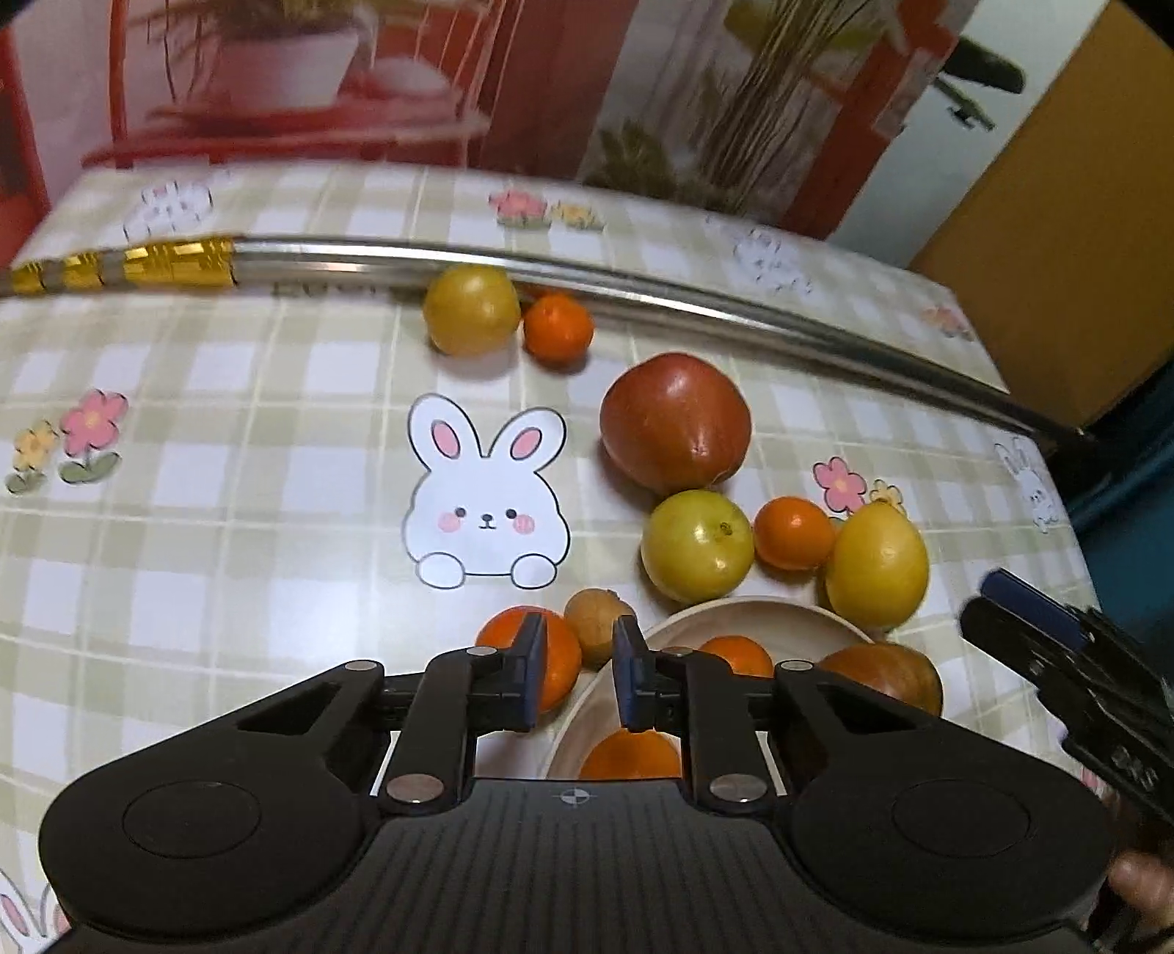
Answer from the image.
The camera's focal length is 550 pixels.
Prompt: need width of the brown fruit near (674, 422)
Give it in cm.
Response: 6.5 centimetres

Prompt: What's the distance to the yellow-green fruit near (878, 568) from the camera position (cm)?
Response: 22.0 centimetres

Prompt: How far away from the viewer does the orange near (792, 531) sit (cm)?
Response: 24.1 centimetres

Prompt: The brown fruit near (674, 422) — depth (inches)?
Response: 8.6 inches

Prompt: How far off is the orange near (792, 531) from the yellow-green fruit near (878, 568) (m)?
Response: 0.045 metres

